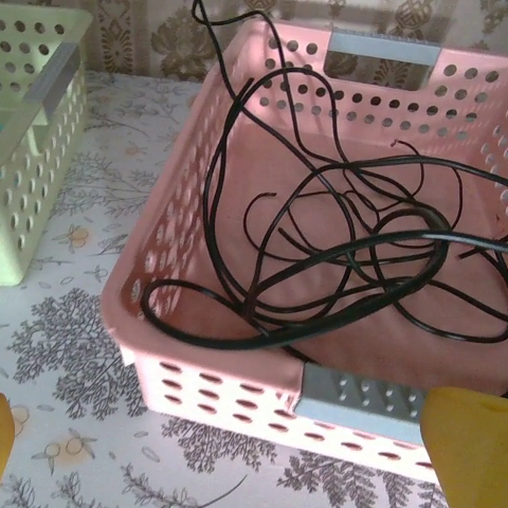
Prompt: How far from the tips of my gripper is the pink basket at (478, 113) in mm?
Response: Around 333 mm

